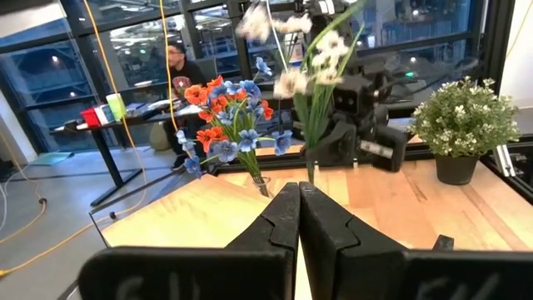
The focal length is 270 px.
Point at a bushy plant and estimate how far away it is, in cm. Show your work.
Position in the image: (463, 123)
Endpoints: (448, 83), (478, 154)
Apparent size = √((478 − 448)² + (154 − 83)²) = 77 px
True size ≈ 15.5 cm
Depth = focal length × true size ÷ apparent size = 270 × 15.5 ÷ 77 = 54.4 cm
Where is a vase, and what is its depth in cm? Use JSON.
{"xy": [455, 167], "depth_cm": 57.1}
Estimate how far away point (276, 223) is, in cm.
7.2
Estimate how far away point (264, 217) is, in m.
0.077
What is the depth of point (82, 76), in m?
3.508
